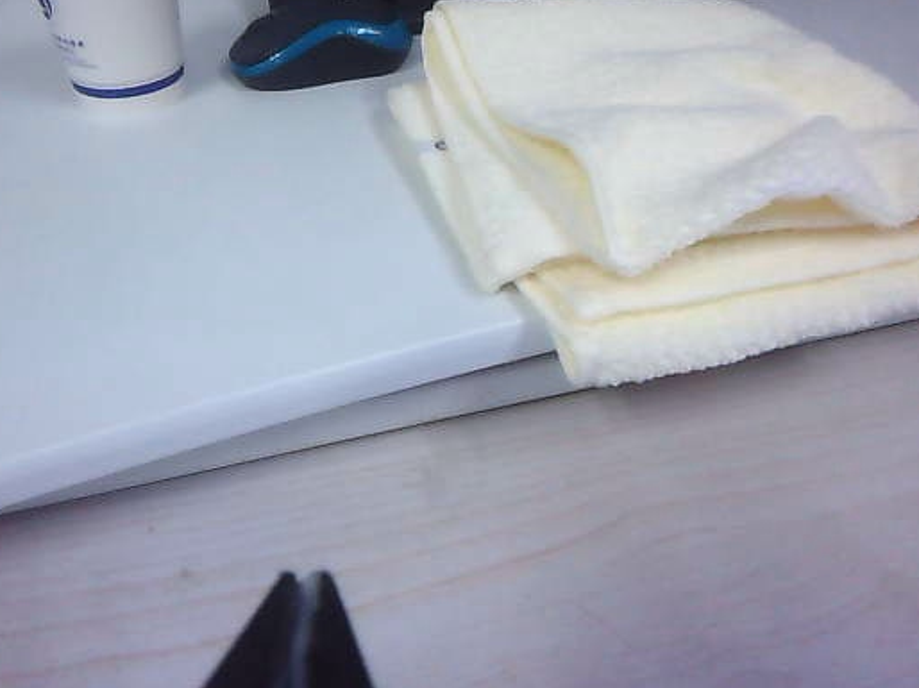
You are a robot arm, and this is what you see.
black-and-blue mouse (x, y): (320, 41)
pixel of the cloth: (678, 154)
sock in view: NO.
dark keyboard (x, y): Not in frame.
